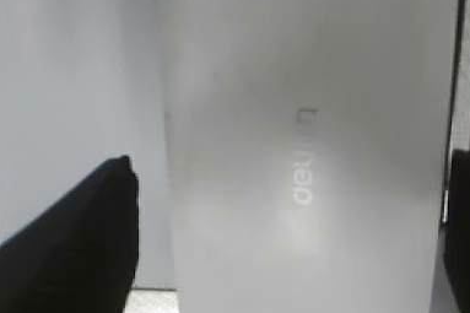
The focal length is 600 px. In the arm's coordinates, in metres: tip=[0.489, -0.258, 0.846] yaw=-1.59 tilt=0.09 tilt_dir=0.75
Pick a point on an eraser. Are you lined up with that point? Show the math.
Eraser: at (311, 93)
Where the gripper would land: (290, 167)
Offset right in the image ≈ 0.005 m
Offset up in the image ≈ 0.017 m
Image right, in the arm's axes = (cos(yaw), sin(yaw)) = (cos(-1.59), sin(-1.59)) = (-0.019, -1.000)
Image up, in the arm's axes = (-sin(yaw), cos(yaw)) = (1.000, -0.019)
Move = offset right × image right + offset up × image up = 0.005 × (-0.019, -1.000) + 0.017 × (1.000, -0.019) = (0.017, -0.005) m
New position = tip + move = (0.489, -0.258) + (0.017, -0.005) = (0.506, -0.263) m
Distance to move = √(0.017² + (-0.005)²) = 0.018 m
Lined up (within 0.02 m)? 0.018 < 0.02, so yes
